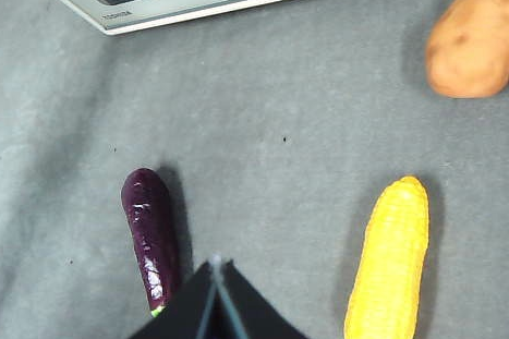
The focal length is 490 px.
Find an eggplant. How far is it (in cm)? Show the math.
Pixel: (145, 197)
Endpoints: (134, 245), (175, 234)
Size in the image = sqrt((175 - 134)**2 + (245 - 234)**2) = 42 px
Real size ~ 4.0 cm
Distance = focal length * real size / size in the image = 490 * 4.0 / 42 = 46.7 cm
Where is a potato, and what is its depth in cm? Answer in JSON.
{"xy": [480, 41], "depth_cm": 33.3}
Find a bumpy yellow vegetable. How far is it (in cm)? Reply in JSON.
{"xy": [383, 304], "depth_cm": 32.1}
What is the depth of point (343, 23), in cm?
45.8
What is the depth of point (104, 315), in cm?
49.8
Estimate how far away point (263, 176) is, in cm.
45.2
